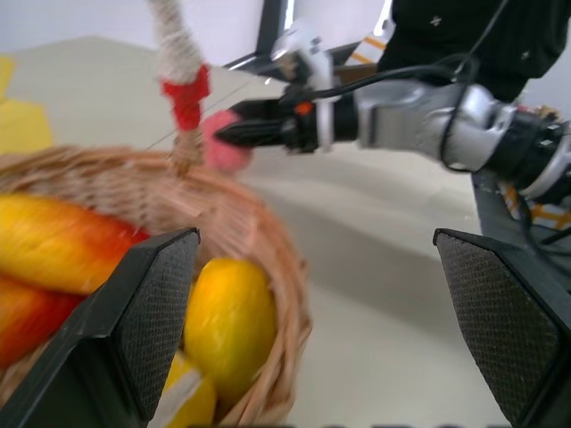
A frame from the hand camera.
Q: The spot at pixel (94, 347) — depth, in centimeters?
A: 5.7
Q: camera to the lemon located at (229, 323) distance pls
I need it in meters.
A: 0.179
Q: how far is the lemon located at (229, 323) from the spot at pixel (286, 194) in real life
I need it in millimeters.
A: 220
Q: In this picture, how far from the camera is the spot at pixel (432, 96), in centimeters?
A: 29.1
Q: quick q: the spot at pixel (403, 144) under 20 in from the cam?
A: yes
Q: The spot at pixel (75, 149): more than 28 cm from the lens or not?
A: no
